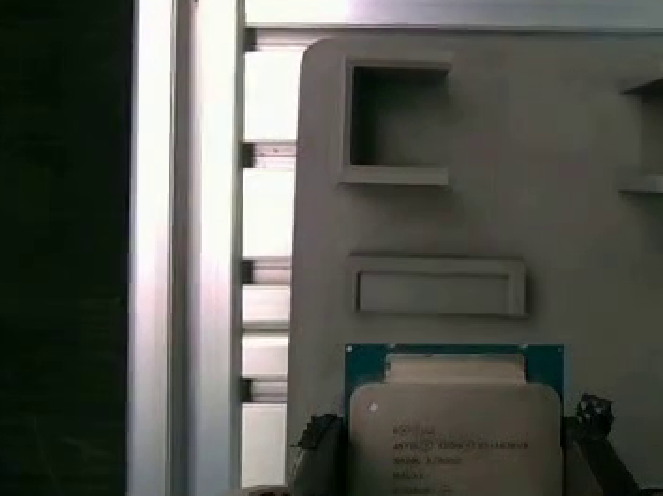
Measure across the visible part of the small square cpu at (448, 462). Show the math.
Real size ≈ 4.2 cm
Endpoints: (349, 462), (560, 462)
Size in the image = 560 - 349 = 211 px
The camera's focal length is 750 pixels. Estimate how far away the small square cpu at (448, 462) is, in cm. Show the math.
Depth = focal length * real size / size in the image = 750 * 4.2 / 211 = 14.9 cm
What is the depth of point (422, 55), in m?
0.21
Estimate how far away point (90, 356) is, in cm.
105.4
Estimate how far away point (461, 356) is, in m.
0.17
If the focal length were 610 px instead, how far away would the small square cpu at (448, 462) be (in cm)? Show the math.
Depth = focal length * real size / size in the image = 610 * 4.2 / 211 = 12.1 cm
